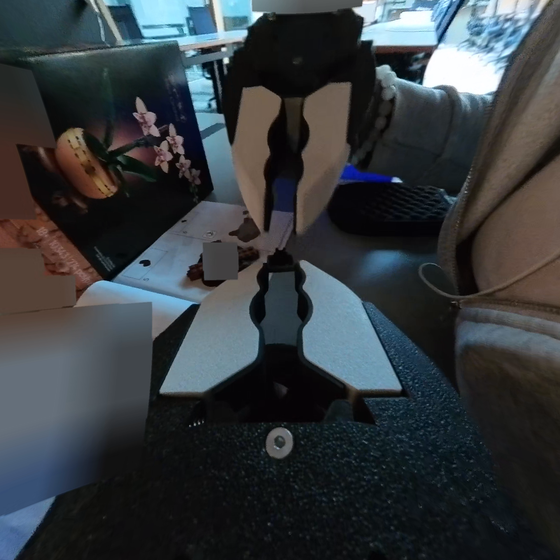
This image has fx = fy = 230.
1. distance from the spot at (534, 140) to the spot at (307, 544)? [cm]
19.2 cm
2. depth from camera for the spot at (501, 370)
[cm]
12.0 cm
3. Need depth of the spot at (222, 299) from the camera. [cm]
9.7 cm
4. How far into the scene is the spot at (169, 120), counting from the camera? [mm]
297 mm
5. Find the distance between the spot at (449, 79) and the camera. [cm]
364.7 cm
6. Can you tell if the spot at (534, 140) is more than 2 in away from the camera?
yes
